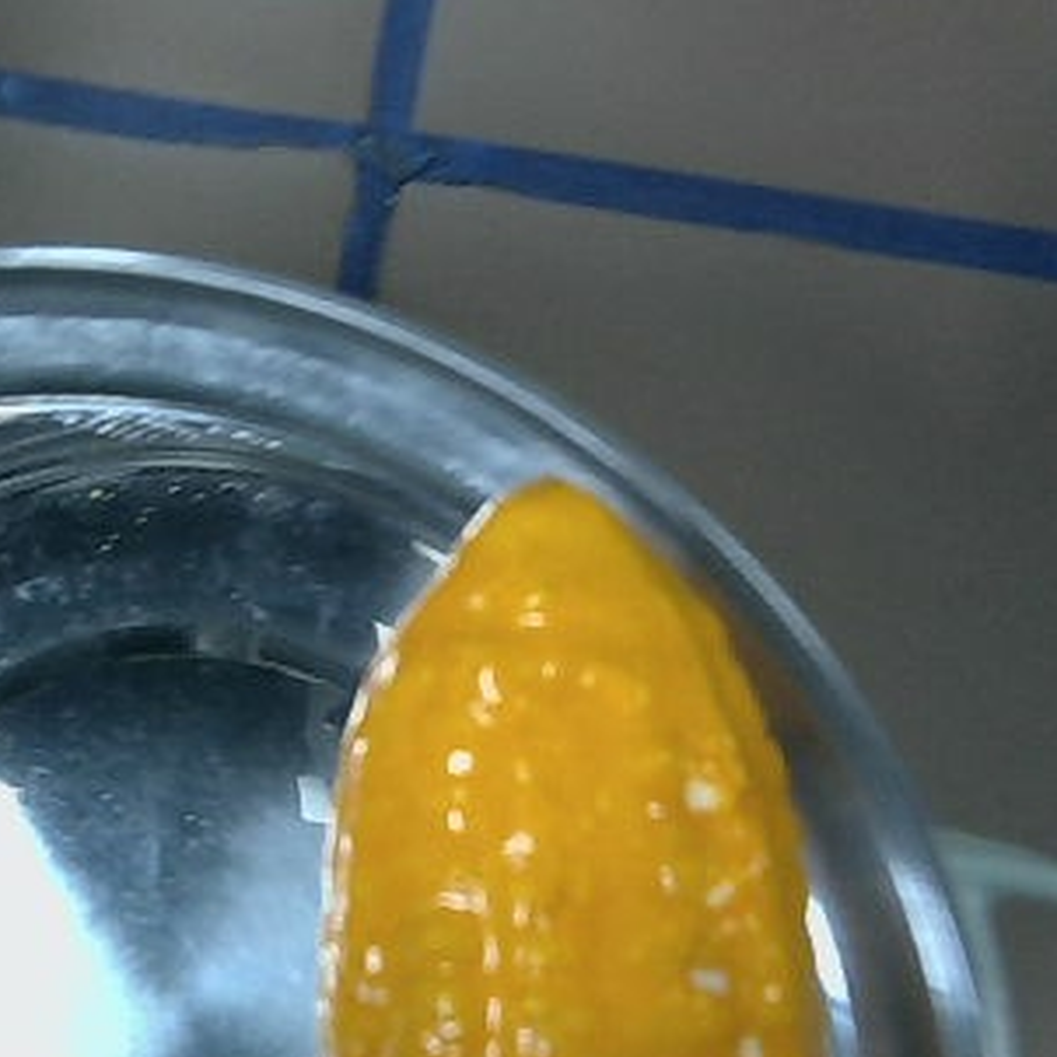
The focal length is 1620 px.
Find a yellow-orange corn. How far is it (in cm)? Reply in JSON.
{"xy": [572, 978], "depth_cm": 12.0}
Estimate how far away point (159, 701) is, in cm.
26.1
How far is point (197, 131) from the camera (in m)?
0.30
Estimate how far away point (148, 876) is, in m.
0.26
